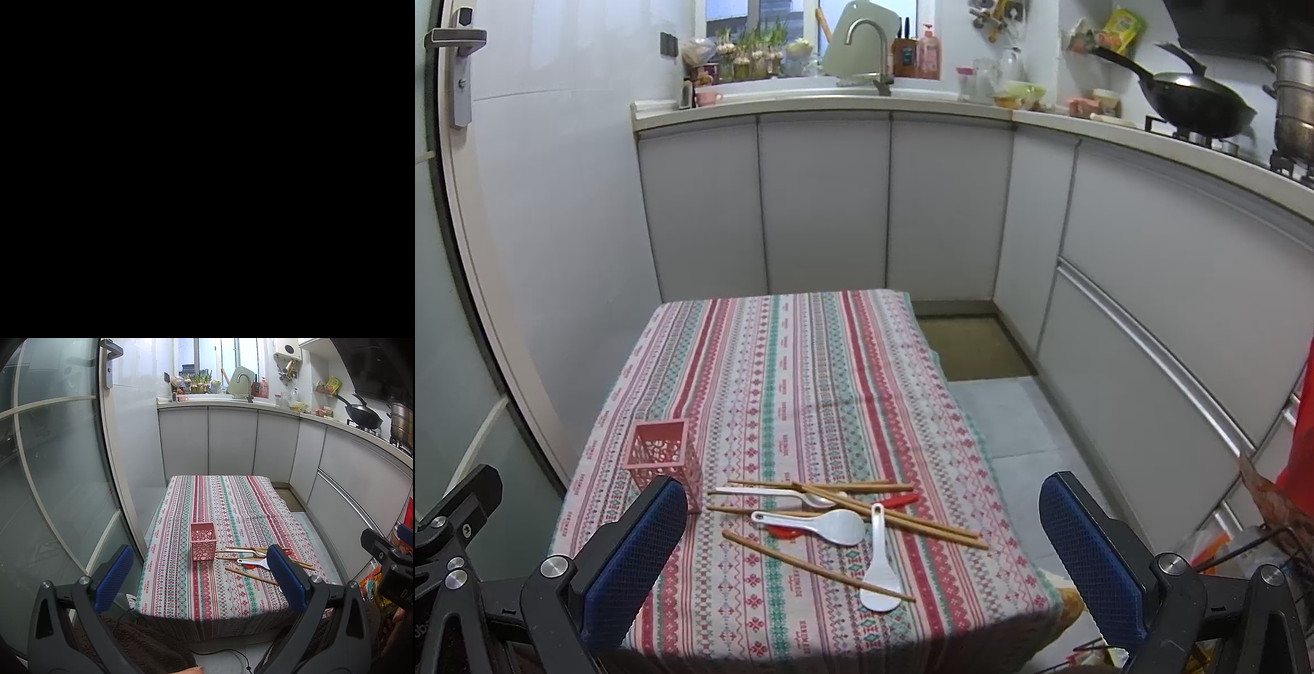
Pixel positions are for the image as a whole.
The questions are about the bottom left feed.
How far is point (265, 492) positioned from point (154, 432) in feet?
2.796

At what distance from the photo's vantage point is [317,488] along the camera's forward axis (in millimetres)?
971

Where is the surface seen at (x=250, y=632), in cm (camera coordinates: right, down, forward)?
(16.5, 42.0, 36.6)

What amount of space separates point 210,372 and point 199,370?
0.141 m

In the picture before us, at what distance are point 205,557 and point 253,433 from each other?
1116 millimetres

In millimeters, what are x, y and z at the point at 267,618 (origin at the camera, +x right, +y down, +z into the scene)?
(193, 326, 326)

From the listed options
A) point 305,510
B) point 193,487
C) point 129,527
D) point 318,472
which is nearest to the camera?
point 129,527

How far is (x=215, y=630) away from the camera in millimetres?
343

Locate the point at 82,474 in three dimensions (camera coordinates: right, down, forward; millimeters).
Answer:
(-275, -65, 298)

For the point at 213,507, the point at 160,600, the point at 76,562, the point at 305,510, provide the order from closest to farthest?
the point at 76,562 → the point at 160,600 → the point at 213,507 → the point at 305,510

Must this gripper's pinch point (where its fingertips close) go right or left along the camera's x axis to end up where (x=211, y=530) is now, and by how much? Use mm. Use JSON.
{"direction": "right", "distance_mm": 36}

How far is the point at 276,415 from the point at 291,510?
810mm

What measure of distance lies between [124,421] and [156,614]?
2.546 feet

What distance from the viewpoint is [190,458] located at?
130.8 centimetres

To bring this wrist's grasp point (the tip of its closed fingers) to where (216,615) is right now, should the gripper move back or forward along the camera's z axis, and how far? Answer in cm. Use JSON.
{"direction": "forward", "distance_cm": 18.7}

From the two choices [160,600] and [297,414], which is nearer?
[160,600]

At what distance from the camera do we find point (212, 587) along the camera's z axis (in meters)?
0.386

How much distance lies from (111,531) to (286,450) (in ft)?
4.776

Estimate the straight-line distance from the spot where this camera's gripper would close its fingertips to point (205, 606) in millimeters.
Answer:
310

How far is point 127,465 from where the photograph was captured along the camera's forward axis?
0.717 m

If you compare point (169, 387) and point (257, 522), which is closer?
point (257, 522)

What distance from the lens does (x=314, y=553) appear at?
454 mm

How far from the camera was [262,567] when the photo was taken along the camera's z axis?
435mm

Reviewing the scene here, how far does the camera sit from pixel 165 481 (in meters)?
1.408

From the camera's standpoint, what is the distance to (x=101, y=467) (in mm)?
371

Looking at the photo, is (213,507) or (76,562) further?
(213,507)

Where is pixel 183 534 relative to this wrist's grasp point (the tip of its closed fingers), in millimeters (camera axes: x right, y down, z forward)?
(-59, 79, 430)
